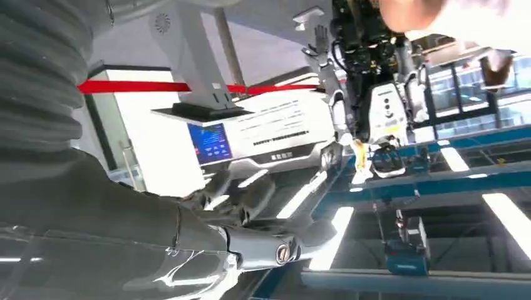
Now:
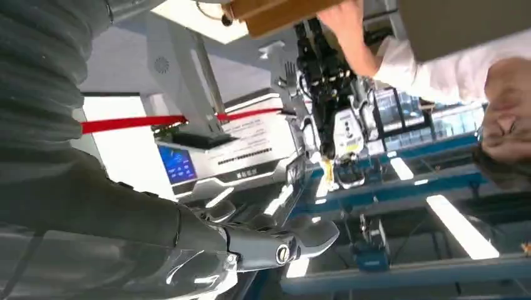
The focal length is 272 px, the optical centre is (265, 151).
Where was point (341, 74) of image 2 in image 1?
[384, 41]
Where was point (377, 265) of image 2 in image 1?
[413, 269]
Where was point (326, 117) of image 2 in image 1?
[362, 92]
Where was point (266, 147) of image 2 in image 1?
[303, 130]
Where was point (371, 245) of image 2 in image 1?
[407, 246]
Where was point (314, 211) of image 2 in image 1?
[347, 200]
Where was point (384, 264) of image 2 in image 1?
[422, 269]
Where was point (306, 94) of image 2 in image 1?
[339, 64]
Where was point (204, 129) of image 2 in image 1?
[207, 99]
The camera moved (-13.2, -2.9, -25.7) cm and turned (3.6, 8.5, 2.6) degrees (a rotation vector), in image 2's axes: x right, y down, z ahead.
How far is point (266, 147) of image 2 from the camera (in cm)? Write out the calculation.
Match in image 1: (303, 130)
Lens distortion: small
Without the rotation = (303, 130) rotated by (-3.6, -8.5, -2.6) degrees = (262, 147)
Shift in x = 262 − 266 = -4 px, too small to triangulate
Depth ≈ 787.4 cm
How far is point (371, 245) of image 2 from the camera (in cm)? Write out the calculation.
Match in image 1: (407, 246)
Lens distortion: small
Without the rotation = (407, 246) rotated by (-3.6, -8.5, -2.6) degrees = (366, 253)
Shift in y = 253 − 245 = 8 px, too small to triangulate
Depth ≈ 225.8 cm
